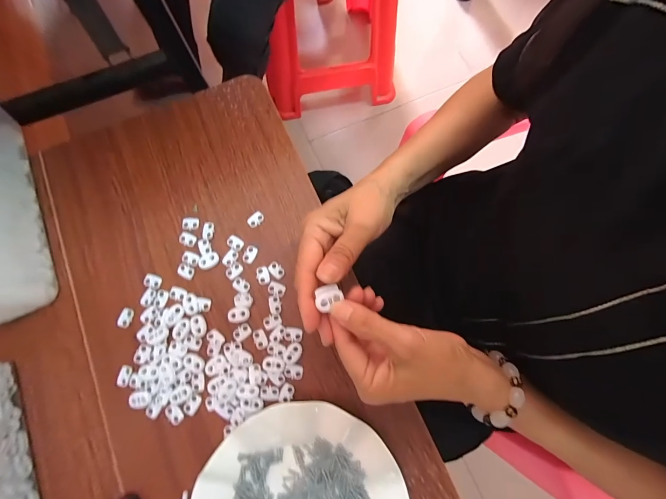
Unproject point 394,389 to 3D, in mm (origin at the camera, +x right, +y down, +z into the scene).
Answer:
(45, 102, 226)

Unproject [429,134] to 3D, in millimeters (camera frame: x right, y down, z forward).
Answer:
(96, -113, 306)

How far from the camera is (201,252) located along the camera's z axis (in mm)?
348

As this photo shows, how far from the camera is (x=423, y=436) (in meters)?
0.30

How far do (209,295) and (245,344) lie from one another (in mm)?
67

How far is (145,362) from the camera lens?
0.32 m

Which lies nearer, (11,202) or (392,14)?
(11,202)

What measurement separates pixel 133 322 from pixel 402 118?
36.14 inches

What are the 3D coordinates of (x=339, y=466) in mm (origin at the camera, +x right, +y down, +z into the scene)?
(6, 202, 289)

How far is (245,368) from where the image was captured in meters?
0.32

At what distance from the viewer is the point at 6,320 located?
0.32 metres

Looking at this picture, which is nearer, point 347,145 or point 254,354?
point 254,354

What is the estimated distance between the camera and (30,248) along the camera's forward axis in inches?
13.35

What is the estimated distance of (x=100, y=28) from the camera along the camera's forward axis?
405 millimetres

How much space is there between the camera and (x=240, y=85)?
1.316 feet

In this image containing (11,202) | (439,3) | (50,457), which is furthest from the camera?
(439,3)

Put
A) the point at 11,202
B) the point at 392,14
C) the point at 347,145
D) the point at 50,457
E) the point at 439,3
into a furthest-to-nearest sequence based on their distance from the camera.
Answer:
1. the point at 439,3
2. the point at 347,145
3. the point at 392,14
4. the point at 11,202
5. the point at 50,457

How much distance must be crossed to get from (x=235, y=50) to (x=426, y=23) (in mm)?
812

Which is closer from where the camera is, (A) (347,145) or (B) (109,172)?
(B) (109,172)

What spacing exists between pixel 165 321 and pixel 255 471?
0.17 meters

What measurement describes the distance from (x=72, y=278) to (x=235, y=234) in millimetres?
184

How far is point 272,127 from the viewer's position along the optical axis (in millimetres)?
397
